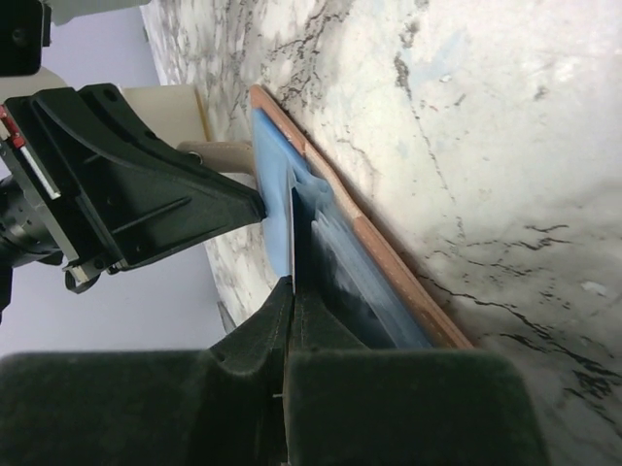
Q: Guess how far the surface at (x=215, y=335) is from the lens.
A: 853 mm
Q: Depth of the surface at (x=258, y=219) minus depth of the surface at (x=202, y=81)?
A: -111 mm
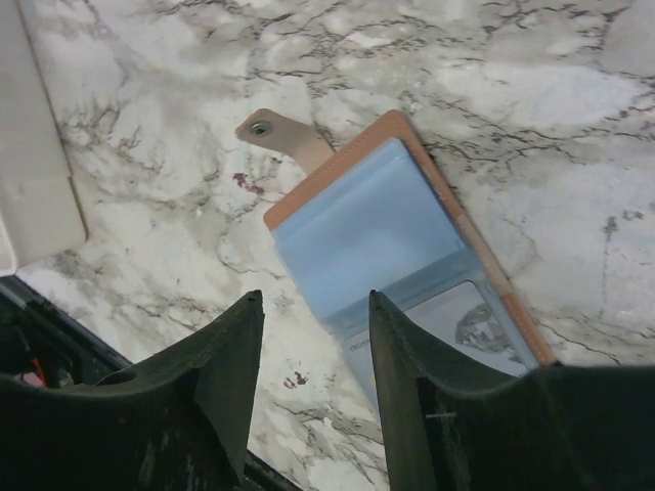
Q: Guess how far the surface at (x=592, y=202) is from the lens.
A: 160 mm
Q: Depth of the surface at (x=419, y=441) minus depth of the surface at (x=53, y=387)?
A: -395 mm
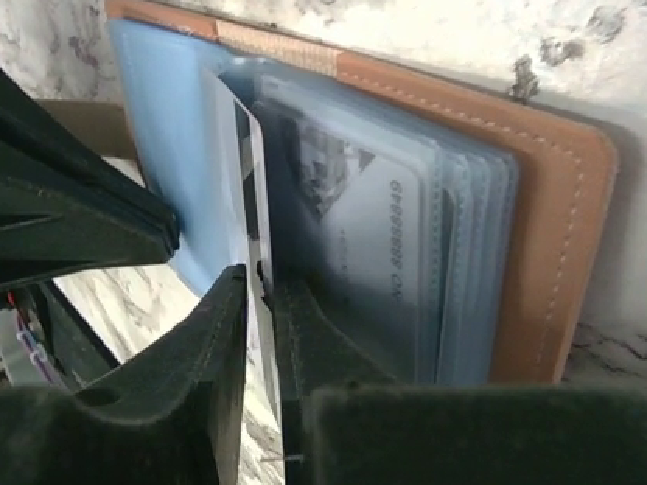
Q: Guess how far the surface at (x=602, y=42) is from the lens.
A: 86 mm
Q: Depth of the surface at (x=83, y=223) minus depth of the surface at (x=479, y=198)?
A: 90 mm
